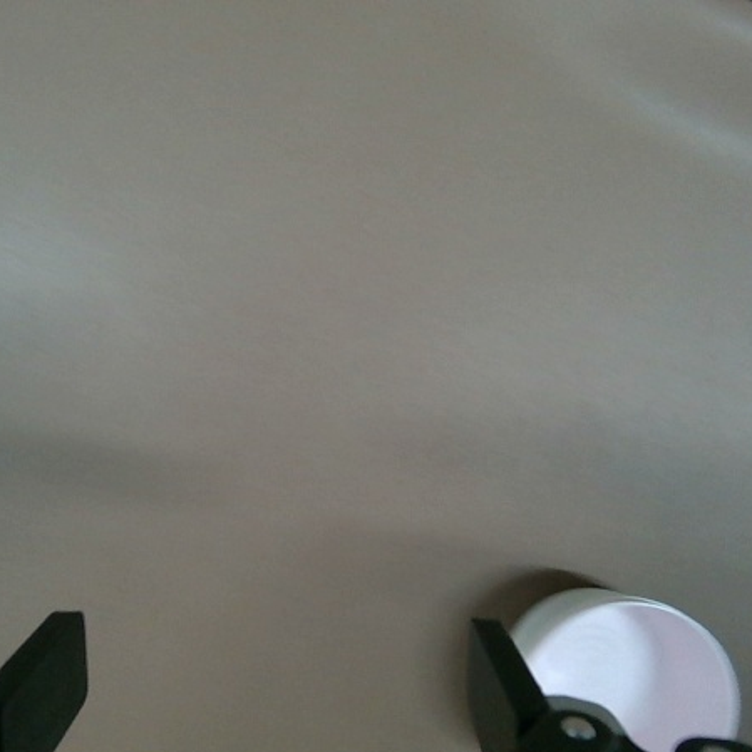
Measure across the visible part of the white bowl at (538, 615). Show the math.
Real span ≈ 12.2 cm
Edges: (532, 606), (739, 724)
Span in pixels = sqrt((739 - 532)^2 + (724 - 606)^2) = 238 px
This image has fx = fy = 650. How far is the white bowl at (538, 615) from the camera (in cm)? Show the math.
Depth = focal length * real span / span in pixels = 650 * 12.2 / 238 = 33.3 cm
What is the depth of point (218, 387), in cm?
36.0
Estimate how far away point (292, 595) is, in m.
0.368
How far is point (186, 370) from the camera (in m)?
0.359
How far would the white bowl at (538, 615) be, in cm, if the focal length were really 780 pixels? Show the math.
Depth = focal length * real span / span in pixels = 780 * 12.2 / 238 = 40.0 cm
